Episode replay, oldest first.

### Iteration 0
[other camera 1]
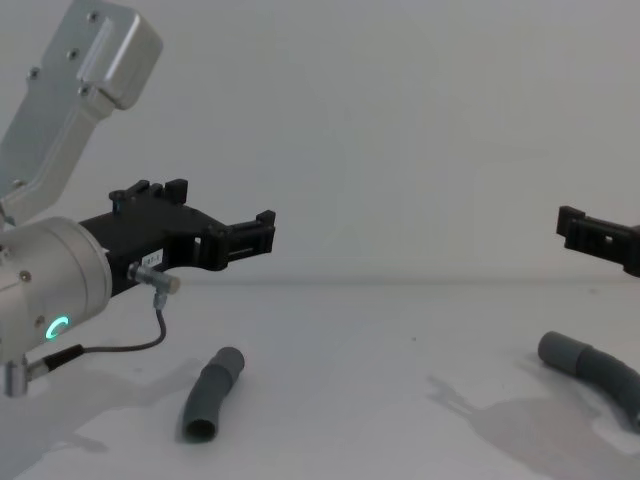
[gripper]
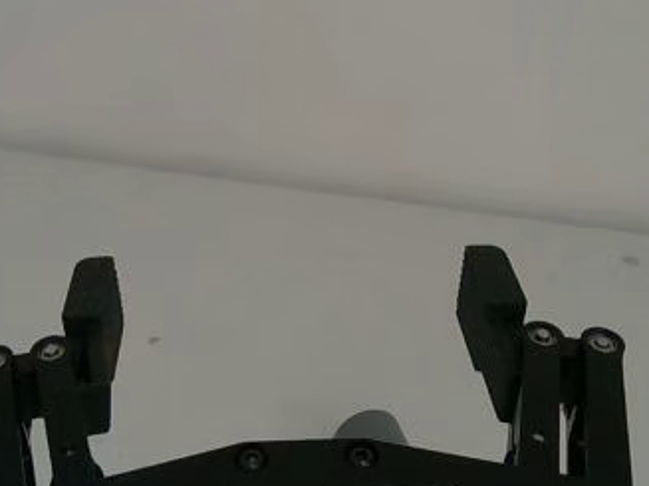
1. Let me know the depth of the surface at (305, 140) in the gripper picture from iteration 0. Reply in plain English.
Roughly 18.9 inches from the viewpoint.
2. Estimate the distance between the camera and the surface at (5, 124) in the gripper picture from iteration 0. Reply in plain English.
Roughly 19.5 inches.

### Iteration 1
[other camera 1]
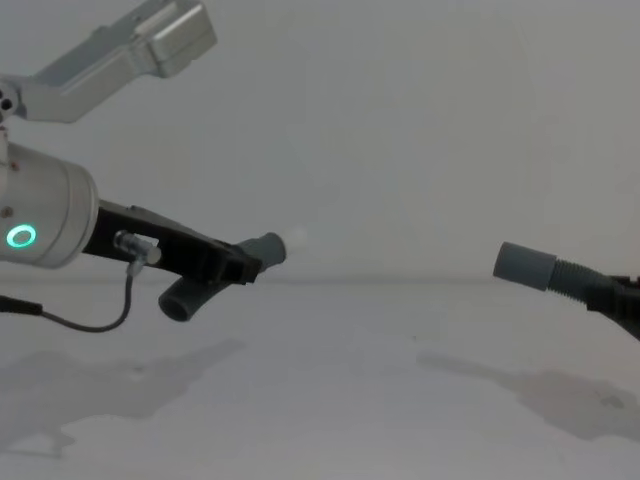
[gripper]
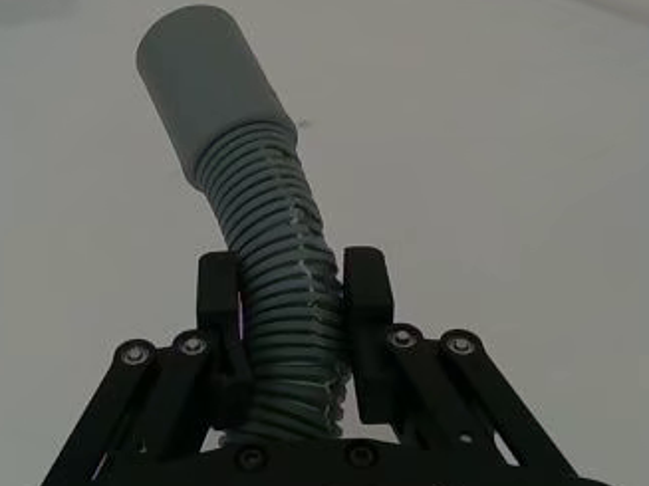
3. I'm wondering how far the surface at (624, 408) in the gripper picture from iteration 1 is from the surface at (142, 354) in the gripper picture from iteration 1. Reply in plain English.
approx 6.9 inches
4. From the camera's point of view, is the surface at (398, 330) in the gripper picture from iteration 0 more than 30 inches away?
no
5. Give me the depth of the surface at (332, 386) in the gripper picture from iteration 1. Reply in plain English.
It's 6.3 inches away.
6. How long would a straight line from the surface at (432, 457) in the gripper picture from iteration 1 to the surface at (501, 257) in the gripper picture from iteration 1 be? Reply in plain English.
Somewhere around 7.4 inches.
